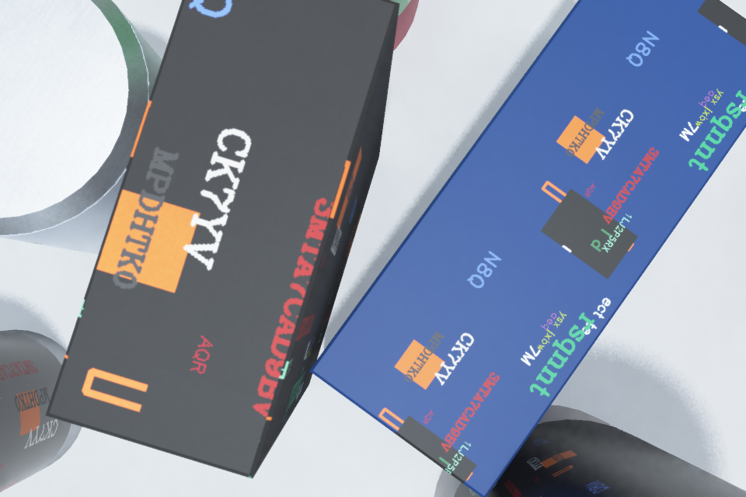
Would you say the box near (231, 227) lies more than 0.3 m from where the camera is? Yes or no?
No.
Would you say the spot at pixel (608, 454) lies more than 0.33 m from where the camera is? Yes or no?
No.
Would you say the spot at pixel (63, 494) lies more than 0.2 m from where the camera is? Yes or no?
Yes.
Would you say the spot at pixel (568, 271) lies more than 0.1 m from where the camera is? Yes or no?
Yes.
